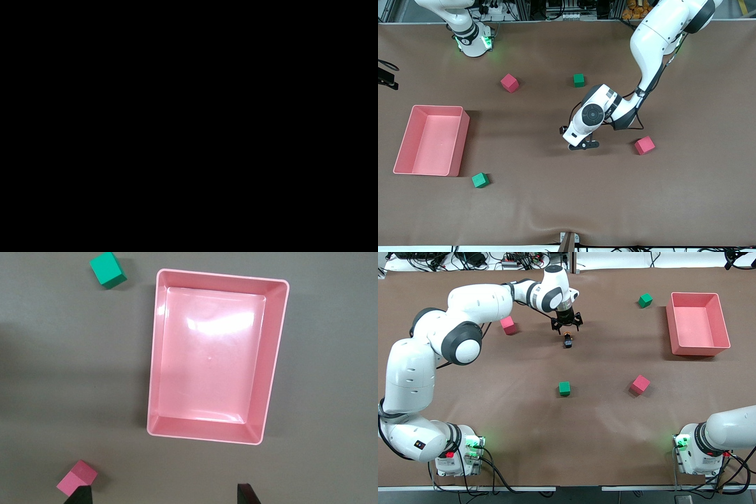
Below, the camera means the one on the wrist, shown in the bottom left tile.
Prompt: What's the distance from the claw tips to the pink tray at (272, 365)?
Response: 39.4 centimetres

